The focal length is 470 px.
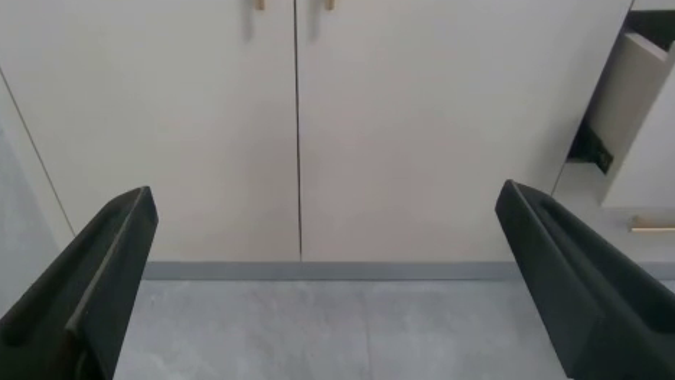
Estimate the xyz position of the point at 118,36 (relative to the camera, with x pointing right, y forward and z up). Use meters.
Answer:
(-0.280, 0.589, 0.196)

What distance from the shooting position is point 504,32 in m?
0.623

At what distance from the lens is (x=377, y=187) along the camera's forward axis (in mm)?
774

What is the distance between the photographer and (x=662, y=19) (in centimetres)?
62.7

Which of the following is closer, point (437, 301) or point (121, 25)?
point (121, 25)

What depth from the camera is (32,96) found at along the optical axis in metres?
0.633

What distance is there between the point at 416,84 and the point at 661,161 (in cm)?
32.4

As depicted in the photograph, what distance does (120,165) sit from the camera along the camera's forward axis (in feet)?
2.351

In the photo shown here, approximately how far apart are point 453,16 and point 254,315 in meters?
0.640

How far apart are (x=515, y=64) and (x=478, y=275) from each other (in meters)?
0.501

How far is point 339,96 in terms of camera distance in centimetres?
66.4

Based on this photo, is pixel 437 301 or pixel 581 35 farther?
pixel 437 301

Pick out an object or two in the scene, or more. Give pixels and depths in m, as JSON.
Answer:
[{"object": "floor", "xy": [266, 374], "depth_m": 0.827}]

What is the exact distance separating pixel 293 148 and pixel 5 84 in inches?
16.24

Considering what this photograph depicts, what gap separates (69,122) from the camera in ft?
2.169

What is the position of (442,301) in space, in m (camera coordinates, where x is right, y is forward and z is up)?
(0.208, 0.968, -0.227)

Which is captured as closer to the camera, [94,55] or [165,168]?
[94,55]

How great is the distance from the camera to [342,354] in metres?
0.865
